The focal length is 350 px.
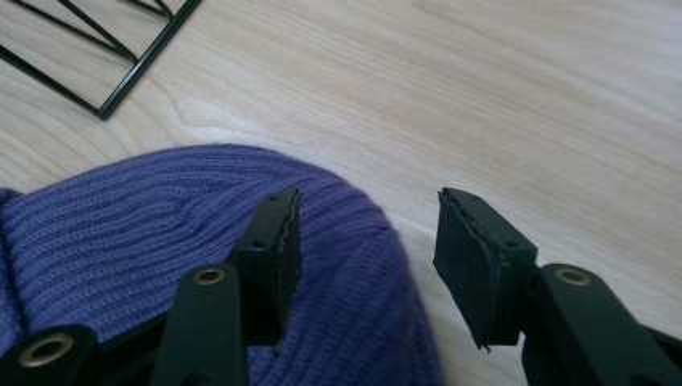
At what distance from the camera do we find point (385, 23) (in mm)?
170

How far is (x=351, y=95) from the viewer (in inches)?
6.35

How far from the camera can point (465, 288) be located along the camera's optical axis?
0.084m

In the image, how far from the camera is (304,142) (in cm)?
15.8

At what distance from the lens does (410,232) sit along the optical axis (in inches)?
5.52

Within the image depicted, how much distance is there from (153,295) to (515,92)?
16.7cm

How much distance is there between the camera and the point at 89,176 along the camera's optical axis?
0.159 m

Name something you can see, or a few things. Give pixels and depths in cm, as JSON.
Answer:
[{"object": "ribbed beanie", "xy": [119, 234], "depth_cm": 14.3}]

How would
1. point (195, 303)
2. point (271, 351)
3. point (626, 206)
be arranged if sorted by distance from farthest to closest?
point (626, 206) > point (271, 351) > point (195, 303)

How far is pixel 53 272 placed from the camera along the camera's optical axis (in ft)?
0.457

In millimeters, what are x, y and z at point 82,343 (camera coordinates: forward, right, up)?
(53, -39, -23)

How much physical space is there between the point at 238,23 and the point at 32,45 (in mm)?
123

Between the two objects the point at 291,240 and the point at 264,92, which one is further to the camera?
the point at 264,92

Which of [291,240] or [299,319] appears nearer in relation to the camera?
[291,240]

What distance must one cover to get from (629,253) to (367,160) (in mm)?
104

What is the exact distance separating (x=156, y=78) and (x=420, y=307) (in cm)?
16.8

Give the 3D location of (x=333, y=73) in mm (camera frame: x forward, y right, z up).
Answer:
(166, -3, 57)

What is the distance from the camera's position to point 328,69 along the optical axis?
16.7 cm
